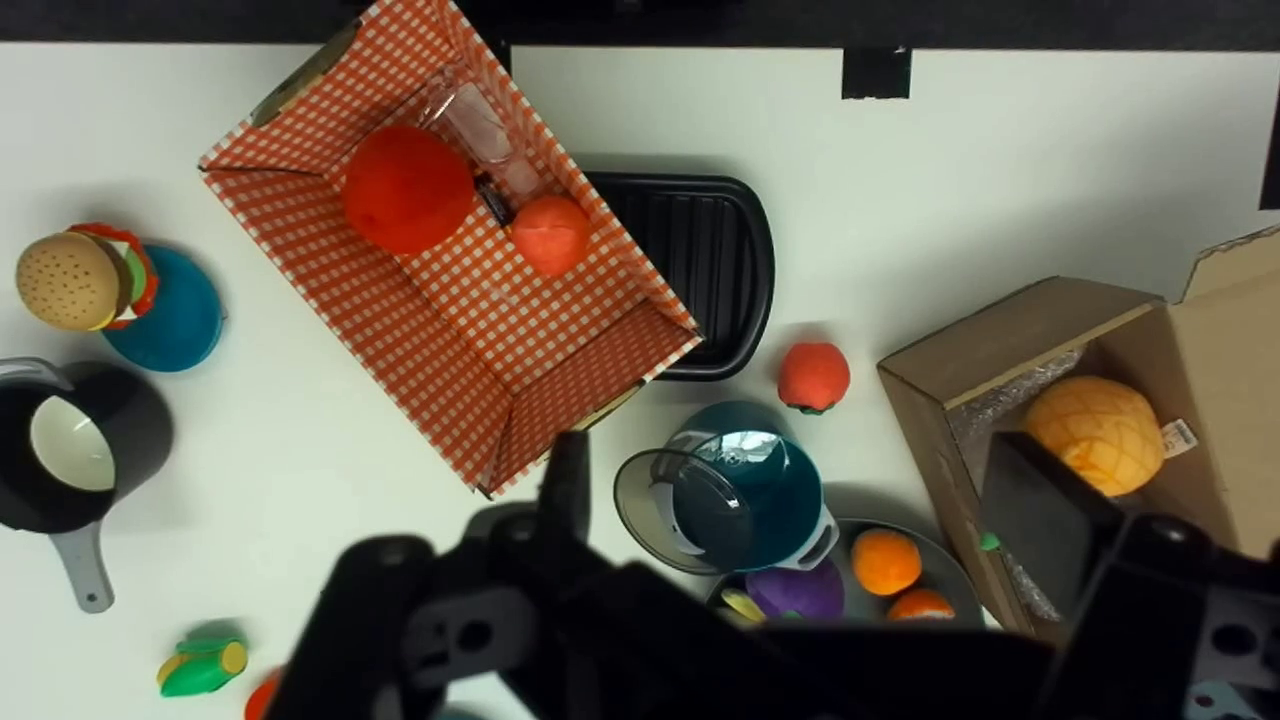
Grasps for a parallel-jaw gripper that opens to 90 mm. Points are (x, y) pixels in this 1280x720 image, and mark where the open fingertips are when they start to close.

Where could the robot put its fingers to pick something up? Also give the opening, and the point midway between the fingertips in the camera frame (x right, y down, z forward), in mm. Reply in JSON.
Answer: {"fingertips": [[64, 215], [117, 337]], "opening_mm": 90, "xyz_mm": [-394, -61, 524]}

